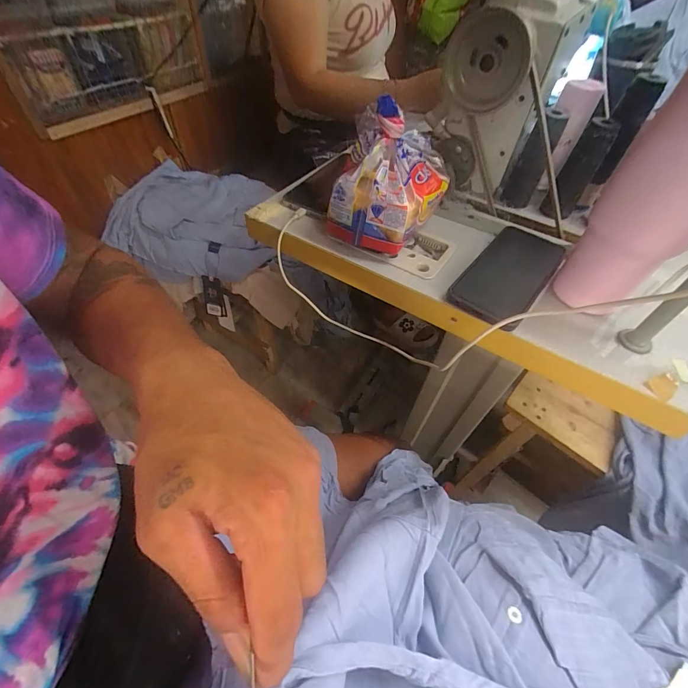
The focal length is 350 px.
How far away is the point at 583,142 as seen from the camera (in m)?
0.437

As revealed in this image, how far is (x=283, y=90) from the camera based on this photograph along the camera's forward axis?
822 millimetres

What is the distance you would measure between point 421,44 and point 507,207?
3.486ft

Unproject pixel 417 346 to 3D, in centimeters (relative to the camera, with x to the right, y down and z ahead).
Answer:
(24.4, 1.0, 116.1)

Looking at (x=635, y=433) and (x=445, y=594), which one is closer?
(x=445, y=594)

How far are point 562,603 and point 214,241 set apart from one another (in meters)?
0.822

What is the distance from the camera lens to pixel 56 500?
0.260m

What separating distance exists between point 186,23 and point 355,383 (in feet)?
3.214

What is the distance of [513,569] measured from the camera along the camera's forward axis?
11.15 inches

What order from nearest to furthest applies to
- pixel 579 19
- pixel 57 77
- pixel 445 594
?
pixel 445 594 < pixel 579 19 < pixel 57 77

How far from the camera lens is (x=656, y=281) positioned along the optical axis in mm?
332

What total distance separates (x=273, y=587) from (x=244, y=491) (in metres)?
0.038

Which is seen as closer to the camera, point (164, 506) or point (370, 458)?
point (164, 506)

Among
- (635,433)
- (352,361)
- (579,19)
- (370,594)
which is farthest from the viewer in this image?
(352,361)

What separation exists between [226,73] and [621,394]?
107.0 cm

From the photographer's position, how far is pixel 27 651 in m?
0.234

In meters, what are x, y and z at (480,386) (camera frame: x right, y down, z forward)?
(0.226, 0.071, 0.582)

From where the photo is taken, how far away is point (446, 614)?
0.256 metres

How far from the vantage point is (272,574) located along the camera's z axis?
0.138m

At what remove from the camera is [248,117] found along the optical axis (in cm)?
98.2

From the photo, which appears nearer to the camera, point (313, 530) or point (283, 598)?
point (283, 598)

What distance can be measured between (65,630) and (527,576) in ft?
1.145

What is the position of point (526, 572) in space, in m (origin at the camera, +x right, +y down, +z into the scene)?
(0.147, 0.184, 0.281)
